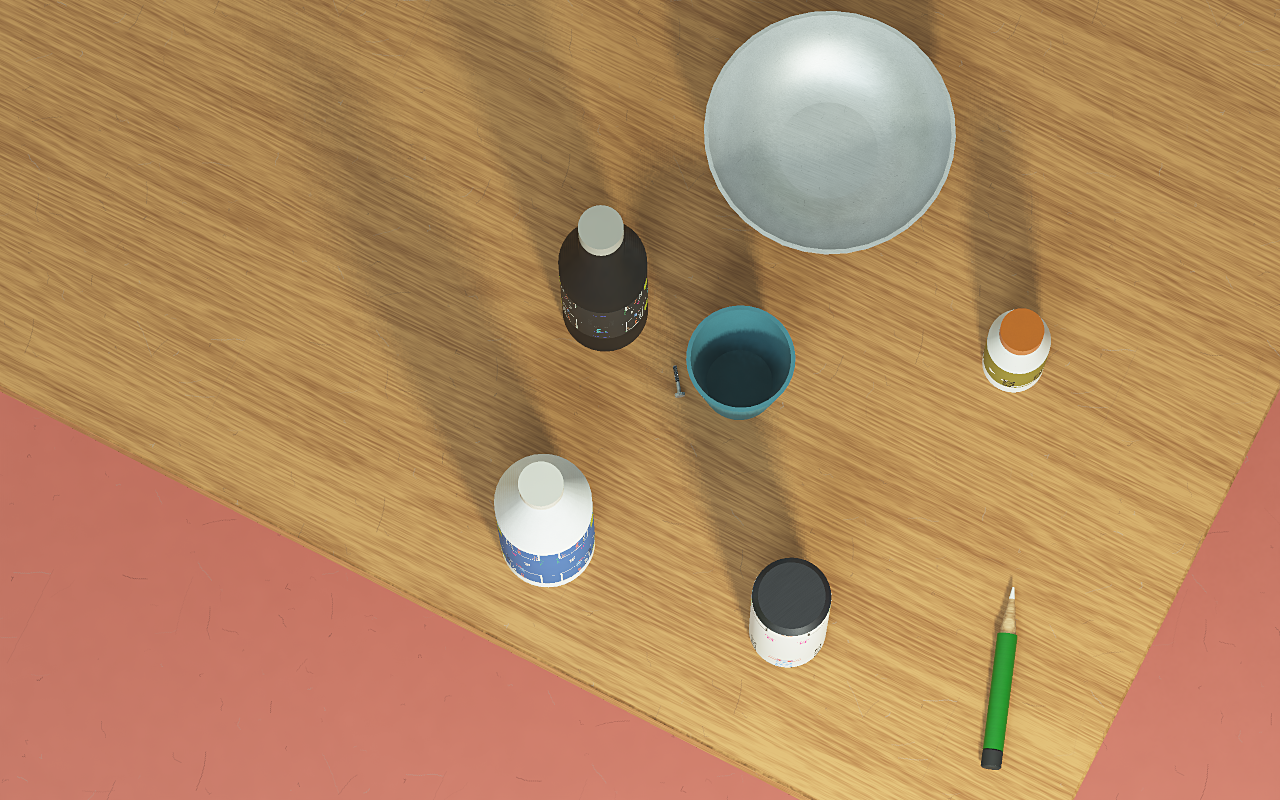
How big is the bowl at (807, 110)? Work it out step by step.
Actual size ≈ 17.2 cm
Opposite edges: (742, 45), (916, 219)
Size in the image = √((916 - 742)² + (219 - 45)²) = 246 px
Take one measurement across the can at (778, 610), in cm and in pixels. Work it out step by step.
Actual size ≈ 5.2 cm
Opposite edges: (751, 607), (828, 617)
Size in the image = √((828 - 751)² + (617 - 607)²) = 78 px
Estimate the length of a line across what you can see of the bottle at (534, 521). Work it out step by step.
Actual size ≈ 6.4 cm
Opposite edges: (497, 525), (592, 515)
Size in the image = √((592 - 497)² + (525 - 515)²) = 96 px
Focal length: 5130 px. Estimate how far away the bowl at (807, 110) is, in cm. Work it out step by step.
Distance from the camera = focal length · actual size / size in the image = 5130 · 17.2 / 246 = 358.7 cm
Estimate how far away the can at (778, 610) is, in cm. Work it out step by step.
Distance from the camera = focal length · actual size / size in the image = 5130 · 5.2 / 78 = 342.0 cm
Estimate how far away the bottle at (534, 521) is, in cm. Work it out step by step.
Distance from the camera = focal length · actual size / size in the image = 5130 · 6.4 / 96 = 342.0 cm
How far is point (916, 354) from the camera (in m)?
3.578
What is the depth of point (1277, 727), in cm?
417.5
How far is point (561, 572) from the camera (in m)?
3.499
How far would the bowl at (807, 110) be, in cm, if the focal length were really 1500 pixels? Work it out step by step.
Distance from the camera = focal length · actual size / size in the image = 1500 · 17.2 / 246 = 104.9 cm
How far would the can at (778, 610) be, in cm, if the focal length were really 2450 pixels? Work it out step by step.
Distance from the camera = focal length · actual size / size in the image = 2450 · 5.2 / 78 = 163.3 cm
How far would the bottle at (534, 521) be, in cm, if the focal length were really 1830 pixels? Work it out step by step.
Distance from the camera = focal length · actual size / size in the image = 1830 · 6.4 / 96 = 122.0 cm
